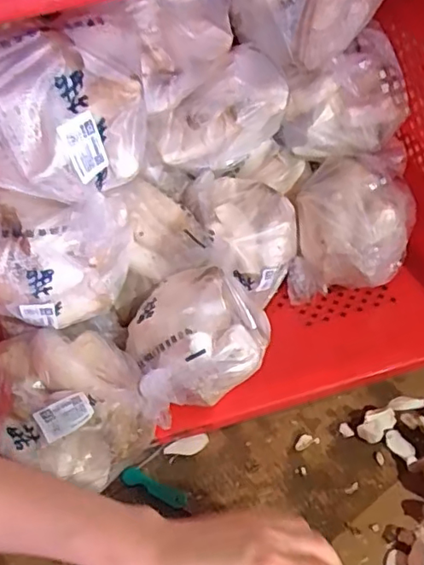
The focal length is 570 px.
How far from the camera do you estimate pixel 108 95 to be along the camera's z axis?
45.3 centimetres

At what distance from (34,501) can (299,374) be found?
0.326m

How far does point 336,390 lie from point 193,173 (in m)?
0.284

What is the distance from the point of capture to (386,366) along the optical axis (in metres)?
0.613

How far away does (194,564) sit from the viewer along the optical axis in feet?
1.172

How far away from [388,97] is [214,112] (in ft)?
0.640

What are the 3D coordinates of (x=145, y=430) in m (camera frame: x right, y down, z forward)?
(-0.059, 0.132, 0.493)

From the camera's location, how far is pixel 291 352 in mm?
629

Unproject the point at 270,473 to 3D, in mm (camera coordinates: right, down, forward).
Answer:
(60, 195, 562)

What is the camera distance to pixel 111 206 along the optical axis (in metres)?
0.501

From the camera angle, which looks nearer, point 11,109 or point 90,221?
point 11,109

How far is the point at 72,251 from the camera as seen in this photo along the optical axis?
497 mm

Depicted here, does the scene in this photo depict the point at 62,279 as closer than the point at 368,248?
Yes

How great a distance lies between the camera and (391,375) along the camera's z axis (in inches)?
24.21

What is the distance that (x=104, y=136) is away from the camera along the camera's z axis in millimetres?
459

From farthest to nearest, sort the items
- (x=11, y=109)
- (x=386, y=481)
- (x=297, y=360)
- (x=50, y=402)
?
1. (x=297, y=360)
2. (x=386, y=481)
3. (x=50, y=402)
4. (x=11, y=109)

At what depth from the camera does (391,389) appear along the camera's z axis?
61.7 centimetres

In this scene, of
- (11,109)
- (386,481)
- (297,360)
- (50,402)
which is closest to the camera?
(11,109)

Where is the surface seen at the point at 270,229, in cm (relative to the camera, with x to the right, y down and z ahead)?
(6.3, -5.5, 60.8)

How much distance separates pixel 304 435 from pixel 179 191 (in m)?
0.300

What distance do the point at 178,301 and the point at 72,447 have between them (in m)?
0.166

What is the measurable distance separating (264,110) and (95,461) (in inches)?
15.05

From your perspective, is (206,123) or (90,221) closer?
(90,221)
